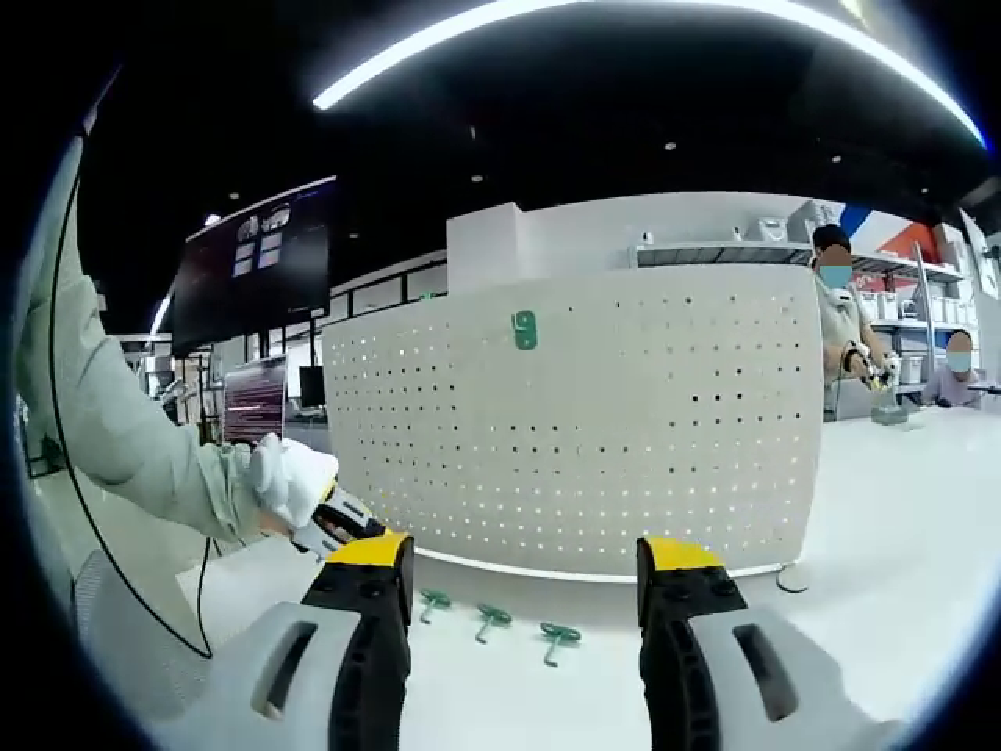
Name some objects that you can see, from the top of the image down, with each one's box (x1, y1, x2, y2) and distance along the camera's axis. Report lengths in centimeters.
metal shelf: [630, 241, 965, 283], 206.5 cm
white pegboard: [322, 264, 823, 576], 36.8 cm
black monitor: [299, 366, 325, 407], 245.2 cm
green metal hook: [419, 590, 452, 624], 32.3 cm
green metal hook: [475, 604, 513, 645], 29.8 cm
green metal hook: [540, 623, 582, 668], 25.6 cm

